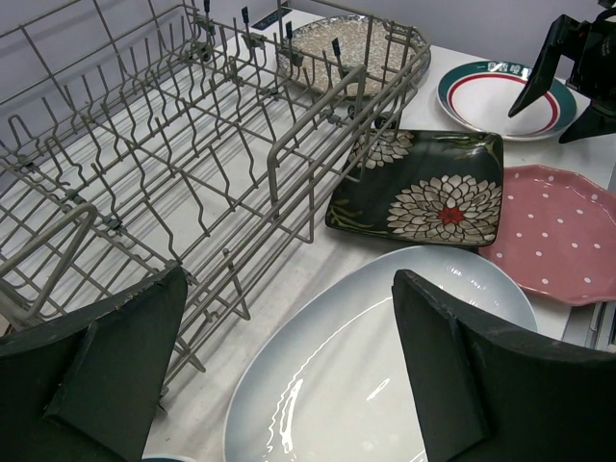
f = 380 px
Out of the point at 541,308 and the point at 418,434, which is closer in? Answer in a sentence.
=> Looking at the point at 541,308 and the point at 418,434, the camera sits closer to the point at 418,434.
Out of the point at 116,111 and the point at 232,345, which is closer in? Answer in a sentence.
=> Looking at the point at 116,111 and the point at 232,345, the camera sits closer to the point at 232,345.
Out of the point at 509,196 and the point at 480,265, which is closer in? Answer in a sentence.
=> Looking at the point at 509,196 and the point at 480,265, the camera sits closer to the point at 480,265.
